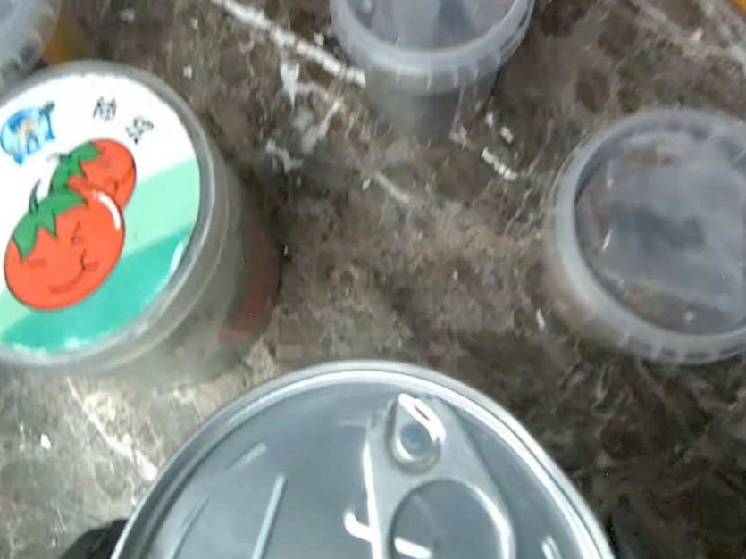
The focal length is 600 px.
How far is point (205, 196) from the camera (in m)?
0.163
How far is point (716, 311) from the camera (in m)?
0.166
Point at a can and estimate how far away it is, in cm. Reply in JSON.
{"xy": [101, 254], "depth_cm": 16.0}
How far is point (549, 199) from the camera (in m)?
0.241
